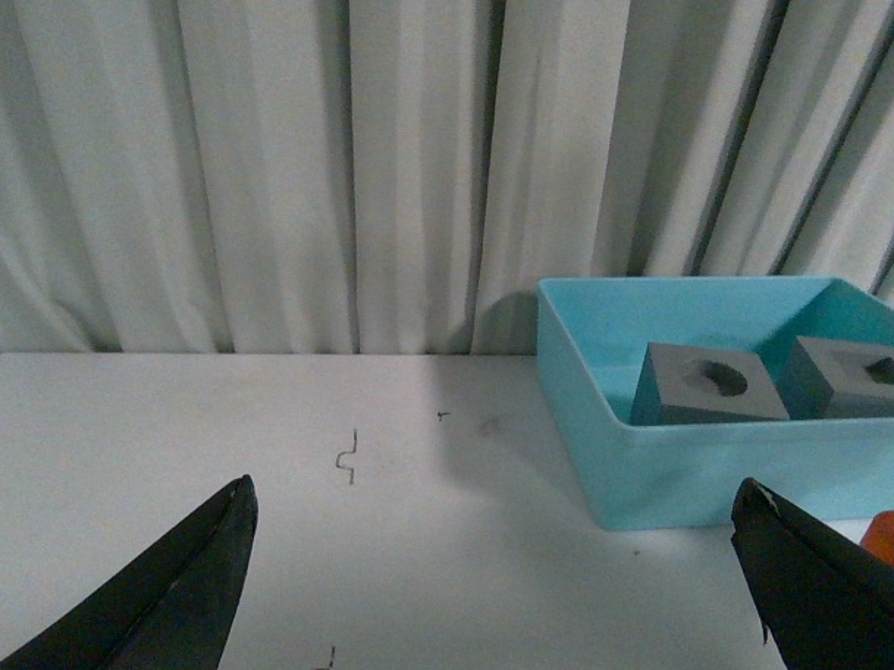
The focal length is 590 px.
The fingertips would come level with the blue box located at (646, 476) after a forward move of 22.7 centimeters.
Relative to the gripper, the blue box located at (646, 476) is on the right.
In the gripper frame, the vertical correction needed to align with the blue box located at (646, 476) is 19.7 centimeters down.
